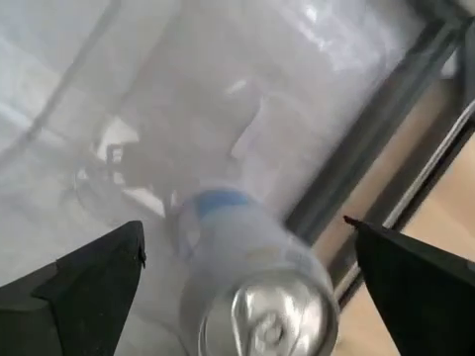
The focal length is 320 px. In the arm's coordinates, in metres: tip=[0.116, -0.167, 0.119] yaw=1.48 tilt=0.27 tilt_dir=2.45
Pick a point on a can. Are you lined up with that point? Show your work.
Can: pixel (258, 310)
Spot straight below the gripper: (209, 178)
Offset right in the image: about 0.004 m
Offset up in the image: about -0.033 m
Image right, in the arm's axes = (cos(yaw), sin(yaw)) = (cos(1.48), sin(1.48)) = (0.091, 0.996)
Image up, in the arm's axes = (-sin(yaw), cos(yaw)) = (-0.996, 0.091)
Move = offset right * image right + offset up * image up = 0.004 * (0.091, 0.996) + (-0.033) * (-0.996, 0.091) = (0.033, 0.001) m
Goal = tip + move = (0.116, -0.167) + (0.033, 0.001) = (0.149, -0.166) m
Distance to move = sqrt(0.033^2 + 0.001^2) = 0.033 m
Lined up (within 0.02 m)? 0.033 >= 0.02, so no
